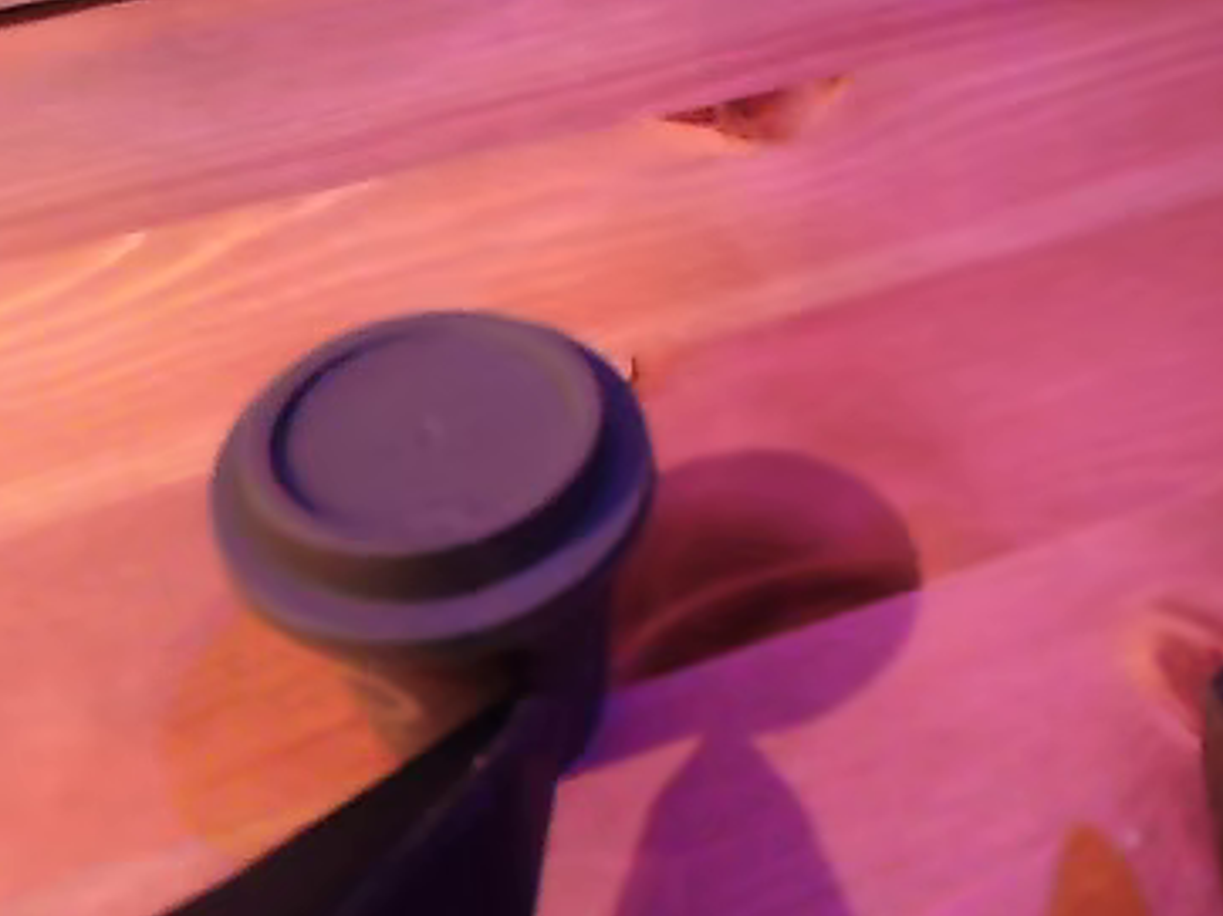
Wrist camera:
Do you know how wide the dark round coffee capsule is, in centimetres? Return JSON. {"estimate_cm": 3.5}
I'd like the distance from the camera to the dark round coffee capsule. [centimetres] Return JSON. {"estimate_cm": 12.2}
